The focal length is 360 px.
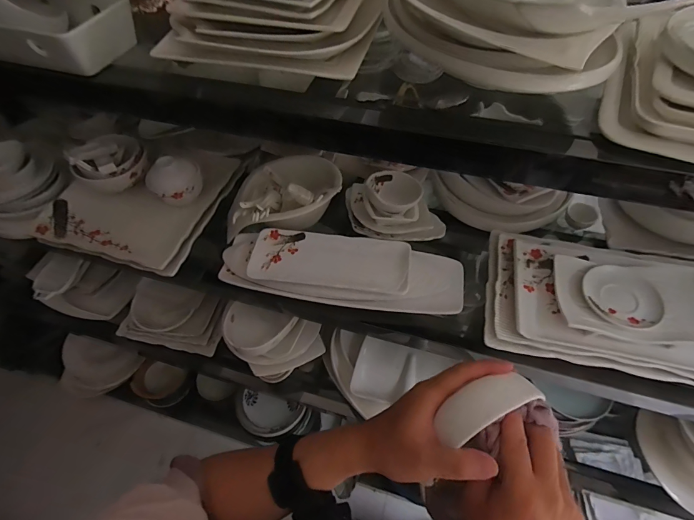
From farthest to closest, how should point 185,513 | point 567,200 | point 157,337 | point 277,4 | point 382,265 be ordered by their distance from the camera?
point 157,337
point 567,200
point 382,265
point 277,4
point 185,513

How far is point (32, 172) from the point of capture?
87.9 centimetres

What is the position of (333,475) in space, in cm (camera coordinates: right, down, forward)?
(-1.3, 20.8, 33.8)

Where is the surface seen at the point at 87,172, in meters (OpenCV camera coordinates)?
(-0.548, -0.183, 0.773)

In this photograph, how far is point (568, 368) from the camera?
1.924 ft

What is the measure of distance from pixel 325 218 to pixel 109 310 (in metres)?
0.86

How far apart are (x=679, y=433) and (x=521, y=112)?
771 millimetres

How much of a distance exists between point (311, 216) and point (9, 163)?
69.0 centimetres

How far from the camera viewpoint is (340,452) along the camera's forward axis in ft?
1.12

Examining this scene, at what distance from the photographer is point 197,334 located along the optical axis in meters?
1.02

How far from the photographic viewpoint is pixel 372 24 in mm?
502

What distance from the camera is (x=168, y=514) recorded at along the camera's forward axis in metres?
0.30

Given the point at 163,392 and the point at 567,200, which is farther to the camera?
the point at 163,392

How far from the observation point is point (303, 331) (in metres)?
0.88

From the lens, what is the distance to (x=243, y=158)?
0.91 metres

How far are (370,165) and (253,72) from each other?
1.102 ft

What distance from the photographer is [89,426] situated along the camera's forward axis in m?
1.67

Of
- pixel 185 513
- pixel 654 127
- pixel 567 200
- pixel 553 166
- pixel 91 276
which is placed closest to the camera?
pixel 185 513

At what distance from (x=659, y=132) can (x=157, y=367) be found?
1673 millimetres

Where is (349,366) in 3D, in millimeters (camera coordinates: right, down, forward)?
(6, 270, 894)

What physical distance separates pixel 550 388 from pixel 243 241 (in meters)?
0.77

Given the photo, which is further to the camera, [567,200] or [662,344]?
[567,200]

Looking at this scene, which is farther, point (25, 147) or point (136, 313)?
point (136, 313)
